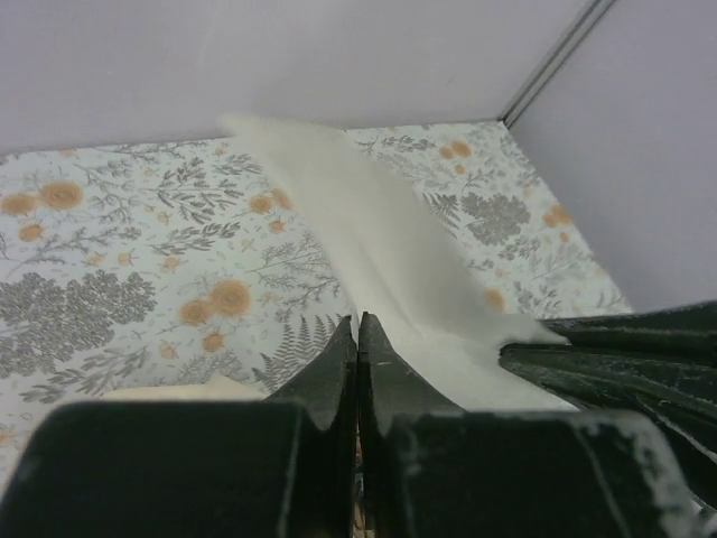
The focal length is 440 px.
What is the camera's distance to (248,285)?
514 mm

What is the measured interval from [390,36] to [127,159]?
38.2cm

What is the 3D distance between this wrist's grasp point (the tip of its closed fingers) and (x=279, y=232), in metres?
0.44

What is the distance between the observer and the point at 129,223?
19.64 inches

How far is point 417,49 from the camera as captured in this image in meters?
0.64

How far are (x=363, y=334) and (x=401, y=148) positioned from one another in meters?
0.65

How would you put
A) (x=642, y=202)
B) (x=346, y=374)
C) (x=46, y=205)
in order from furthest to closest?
(x=642, y=202)
(x=46, y=205)
(x=346, y=374)

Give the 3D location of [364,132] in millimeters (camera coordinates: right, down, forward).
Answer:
(-1, -225, 719)

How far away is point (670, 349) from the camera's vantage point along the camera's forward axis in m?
0.12

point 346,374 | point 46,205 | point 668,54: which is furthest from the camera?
point 668,54

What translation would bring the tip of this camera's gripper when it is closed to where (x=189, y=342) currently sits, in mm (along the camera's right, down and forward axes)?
(-182, 56, 310)

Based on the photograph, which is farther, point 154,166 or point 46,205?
point 154,166

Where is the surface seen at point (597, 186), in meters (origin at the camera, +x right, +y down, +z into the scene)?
(0.427, -0.154, 0.801)

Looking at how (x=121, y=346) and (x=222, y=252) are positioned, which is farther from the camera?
(x=222, y=252)

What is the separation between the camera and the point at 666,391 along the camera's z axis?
0.11 meters

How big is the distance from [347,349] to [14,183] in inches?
21.18

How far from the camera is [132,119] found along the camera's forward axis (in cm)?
52.8

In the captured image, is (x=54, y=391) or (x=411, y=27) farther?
(x=411, y=27)

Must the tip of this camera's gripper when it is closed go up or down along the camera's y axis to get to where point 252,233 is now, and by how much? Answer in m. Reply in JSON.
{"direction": "up", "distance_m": 0.065}

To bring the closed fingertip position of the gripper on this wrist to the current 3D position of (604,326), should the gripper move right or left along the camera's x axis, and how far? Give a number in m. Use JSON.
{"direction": "right", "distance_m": 0.072}

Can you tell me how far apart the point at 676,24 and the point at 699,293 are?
16.39 inches

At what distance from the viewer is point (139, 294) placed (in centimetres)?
46.4

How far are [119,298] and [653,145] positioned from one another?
2.649 feet

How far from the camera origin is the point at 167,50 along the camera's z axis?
0.47m

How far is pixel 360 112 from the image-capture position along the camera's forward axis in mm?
706

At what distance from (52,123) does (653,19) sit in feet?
2.79

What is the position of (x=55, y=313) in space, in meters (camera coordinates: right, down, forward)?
(-0.305, 0.042, 0.427)
